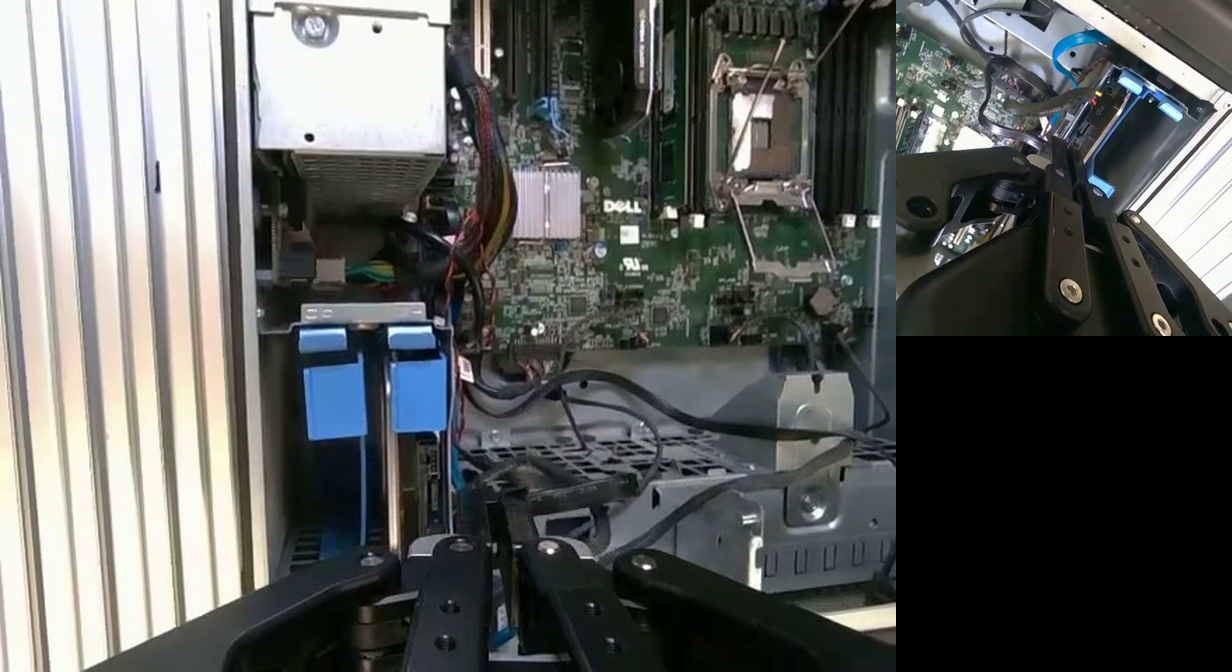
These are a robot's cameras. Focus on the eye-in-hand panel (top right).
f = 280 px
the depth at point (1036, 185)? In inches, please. approximately 4.5 in
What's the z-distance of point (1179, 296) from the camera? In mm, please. approximately 94 mm
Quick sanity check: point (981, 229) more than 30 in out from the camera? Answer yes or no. no
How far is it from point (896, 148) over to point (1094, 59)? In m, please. approximately 0.272 m
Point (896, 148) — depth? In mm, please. approximately 340 mm
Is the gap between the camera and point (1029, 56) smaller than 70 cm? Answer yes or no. yes
